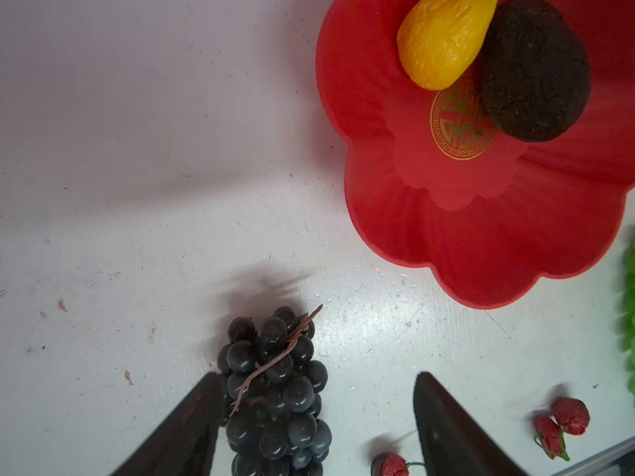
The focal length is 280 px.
The gripper backs away from the avocado by moving to the left.
Sideways direction for the fruit bowl at (488, 207) to reach alignment with the gripper, in image terms: left.
best vertical move in the frame to get away from the avocado: down
